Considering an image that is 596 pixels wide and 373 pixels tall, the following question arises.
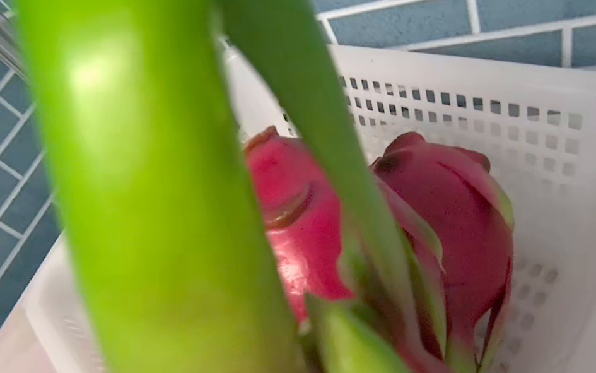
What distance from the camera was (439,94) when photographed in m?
0.268

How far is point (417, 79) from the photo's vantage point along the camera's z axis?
0.274 meters

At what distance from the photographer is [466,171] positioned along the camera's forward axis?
0.210m

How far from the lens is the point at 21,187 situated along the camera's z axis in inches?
23.29

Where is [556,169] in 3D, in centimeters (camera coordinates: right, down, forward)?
(15.0, -0.8, 23.9)

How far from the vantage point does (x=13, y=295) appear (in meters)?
0.576

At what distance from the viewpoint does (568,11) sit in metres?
0.308

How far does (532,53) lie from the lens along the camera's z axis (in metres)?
0.340

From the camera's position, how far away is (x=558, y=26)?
0.317 meters

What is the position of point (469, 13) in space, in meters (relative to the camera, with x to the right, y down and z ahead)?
(0.134, -0.123, 0.339)

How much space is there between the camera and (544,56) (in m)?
0.337

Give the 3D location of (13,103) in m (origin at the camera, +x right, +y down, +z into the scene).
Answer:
(-0.364, -0.094, 0.593)
